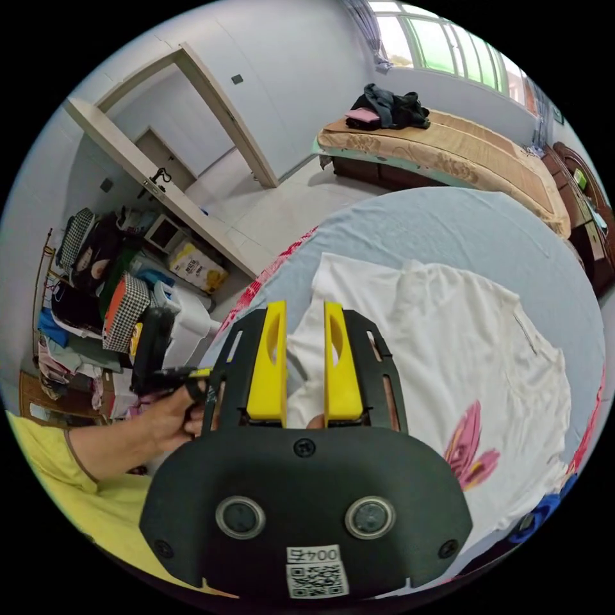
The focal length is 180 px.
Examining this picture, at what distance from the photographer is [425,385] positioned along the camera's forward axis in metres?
0.197

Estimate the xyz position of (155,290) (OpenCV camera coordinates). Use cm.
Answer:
(-108.7, -15.4, 98.7)

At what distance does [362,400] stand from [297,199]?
2.093 metres

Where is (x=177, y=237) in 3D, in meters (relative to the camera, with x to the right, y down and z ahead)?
(-1.156, -0.649, 1.234)

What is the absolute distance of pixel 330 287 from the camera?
0.927 feet

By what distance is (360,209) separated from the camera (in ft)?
1.049

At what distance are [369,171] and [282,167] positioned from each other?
1.153m

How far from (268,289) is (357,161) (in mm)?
1809

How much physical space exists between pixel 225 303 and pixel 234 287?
16.9 centimetres

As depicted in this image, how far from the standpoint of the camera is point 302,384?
9.99 inches

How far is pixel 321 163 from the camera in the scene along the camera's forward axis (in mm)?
1596

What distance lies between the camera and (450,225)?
250mm

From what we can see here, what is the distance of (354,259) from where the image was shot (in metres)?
0.287

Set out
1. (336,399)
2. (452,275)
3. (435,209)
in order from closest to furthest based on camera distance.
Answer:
(336,399)
(452,275)
(435,209)

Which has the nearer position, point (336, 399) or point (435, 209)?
point (336, 399)

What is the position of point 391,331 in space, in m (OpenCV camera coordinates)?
(0.115, 0.027, 0.233)

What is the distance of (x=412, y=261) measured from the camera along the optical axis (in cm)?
25.4

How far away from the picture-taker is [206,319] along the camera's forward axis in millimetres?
1147

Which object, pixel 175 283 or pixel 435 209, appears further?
pixel 175 283

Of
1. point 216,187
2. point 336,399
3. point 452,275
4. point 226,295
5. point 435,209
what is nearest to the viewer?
point 336,399

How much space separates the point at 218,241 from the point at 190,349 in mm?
779

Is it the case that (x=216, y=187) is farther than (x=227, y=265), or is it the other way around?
(x=216, y=187)

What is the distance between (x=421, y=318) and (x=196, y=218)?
1.200 metres
